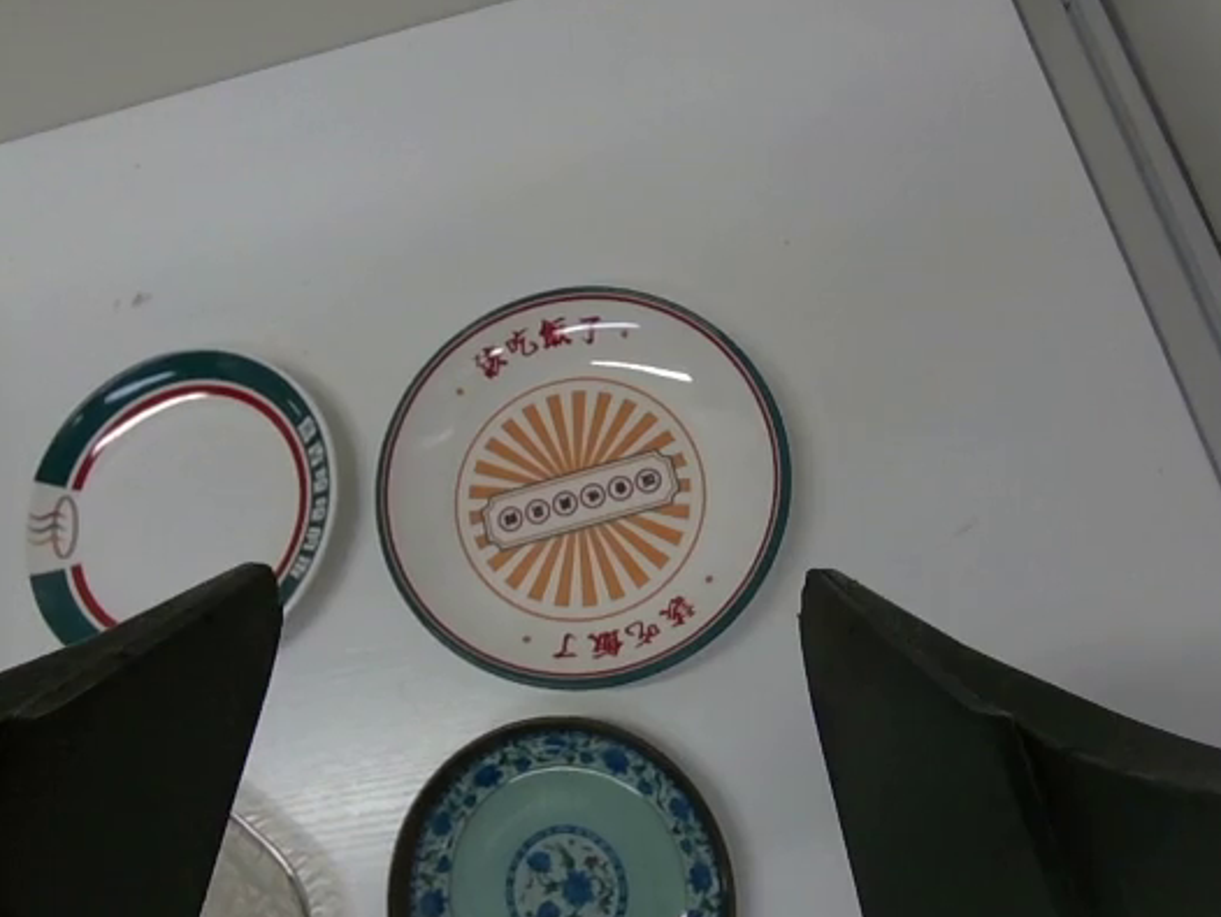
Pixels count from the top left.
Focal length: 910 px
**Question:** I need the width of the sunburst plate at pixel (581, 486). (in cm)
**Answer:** 20.4 cm.

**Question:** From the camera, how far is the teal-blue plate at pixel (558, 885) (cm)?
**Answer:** 39.9 cm.

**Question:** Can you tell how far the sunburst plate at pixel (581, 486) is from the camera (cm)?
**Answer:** 45.3 cm.

